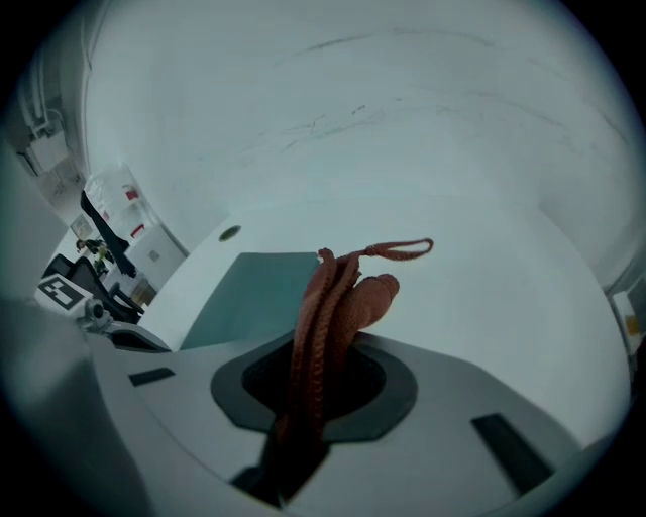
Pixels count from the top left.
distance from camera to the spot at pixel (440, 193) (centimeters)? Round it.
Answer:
Looks like 25 cm.
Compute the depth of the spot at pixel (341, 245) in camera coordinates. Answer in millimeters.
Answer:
I'd estimate 222 mm.
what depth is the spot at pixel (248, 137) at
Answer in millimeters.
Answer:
Approximately 274 mm.
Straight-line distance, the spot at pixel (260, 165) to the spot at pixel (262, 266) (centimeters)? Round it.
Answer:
Estimated: 26 cm.
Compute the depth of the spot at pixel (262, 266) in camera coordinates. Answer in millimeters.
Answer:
The depth is 218 mm.
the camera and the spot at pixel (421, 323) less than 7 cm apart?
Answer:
Nope.
